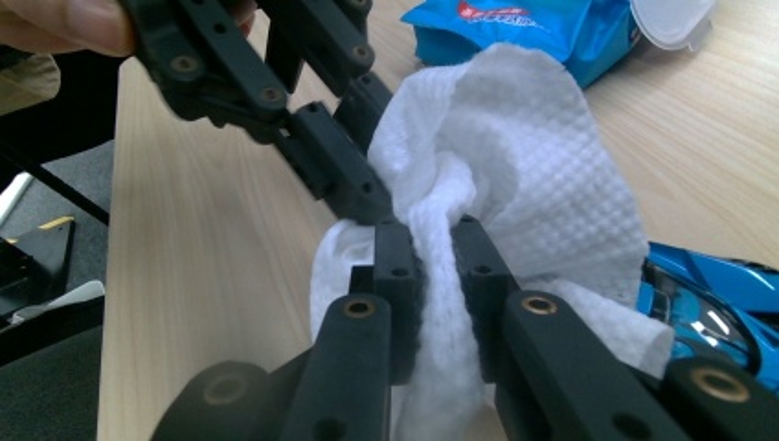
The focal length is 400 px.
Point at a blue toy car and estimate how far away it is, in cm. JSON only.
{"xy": [710, 294], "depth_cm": 12.5}
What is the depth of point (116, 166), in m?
0.273
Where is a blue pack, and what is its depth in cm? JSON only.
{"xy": [585, 32], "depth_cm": 21.0}
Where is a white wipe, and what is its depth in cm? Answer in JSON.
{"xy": [487, 151], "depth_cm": 9.4}
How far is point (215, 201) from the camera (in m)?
0.232
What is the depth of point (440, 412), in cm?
7.2
